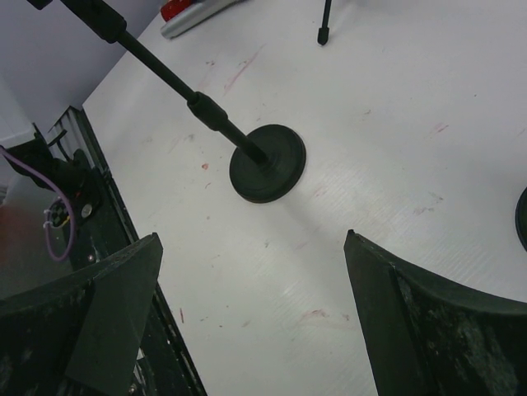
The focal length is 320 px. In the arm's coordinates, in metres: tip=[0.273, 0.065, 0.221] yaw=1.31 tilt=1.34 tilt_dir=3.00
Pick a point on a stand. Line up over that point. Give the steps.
Stand: at (268, 162)
Spot straight below the gripper: (362, 298)
Error right in the image ~ -0.092 m
Error up in the image ~ 0.173 m
Image right, in the arm's axes = (cos(yaw), sin(yaw)) = (cos(1.31), sin(1.31)) = (0.258, 0.966)
Image up, in the arm's axes = (-sin(yaw), cos(yaw)) = (-0.966, 0.258)
Move = error right * image right + error up * image up = -0.092 * (0.258, 0.966) + 0.173 * (-0.966, 0.258) = (-0.191, -0.044) m
New position = tip + move = (0.273, 0.065) + (-0.191, -0.044) = (0.082, 0.021) m
Length of the move = sqrt((-0.191)**2 + (-0.044)**2) = 0.196 m
Lined up to begin with (within 0.02 m)? 0.196 >= 0.02, so no
